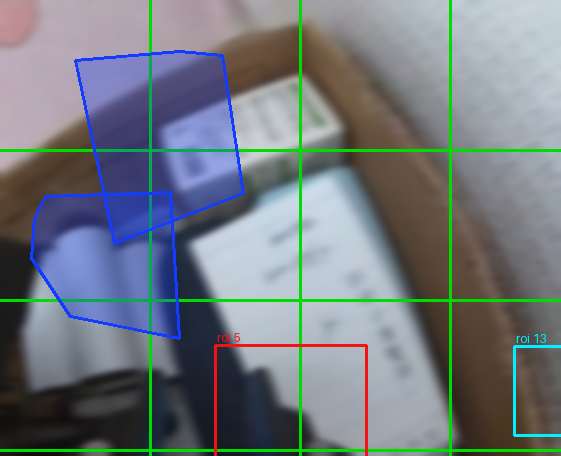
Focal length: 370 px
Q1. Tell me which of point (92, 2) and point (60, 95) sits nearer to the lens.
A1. Point (92, 2) is the nearer one.

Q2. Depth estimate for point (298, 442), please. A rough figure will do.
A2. Estimated at 8cm.

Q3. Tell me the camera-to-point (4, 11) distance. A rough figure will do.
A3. I'd estimate 26cm.

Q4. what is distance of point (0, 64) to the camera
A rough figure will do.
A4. About 29cm from the camera.

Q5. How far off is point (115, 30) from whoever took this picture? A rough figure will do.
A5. I'd estimate 32cm.

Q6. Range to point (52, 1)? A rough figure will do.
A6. Approximately 28cm.

